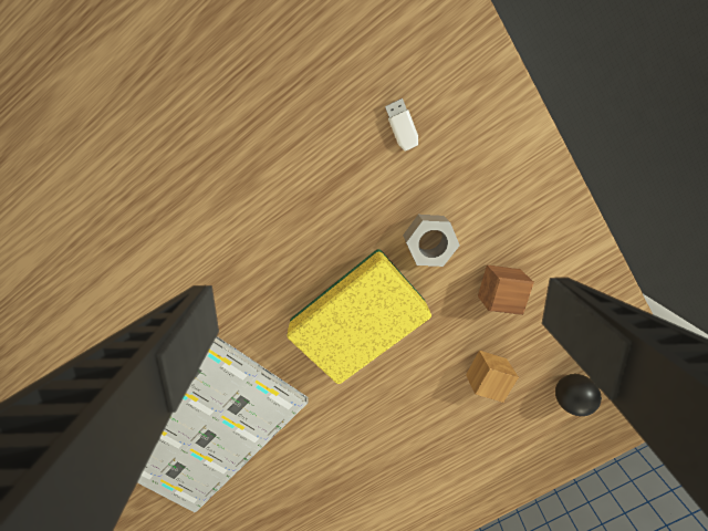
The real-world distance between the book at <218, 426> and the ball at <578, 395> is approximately thirty-five centimetres.
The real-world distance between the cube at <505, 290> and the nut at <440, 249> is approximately six centimetres.
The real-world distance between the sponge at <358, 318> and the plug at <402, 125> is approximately sixteen centimetres.
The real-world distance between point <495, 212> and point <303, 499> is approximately thirty-seven centimetres.
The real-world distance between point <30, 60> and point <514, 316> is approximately forty-four centimetres.
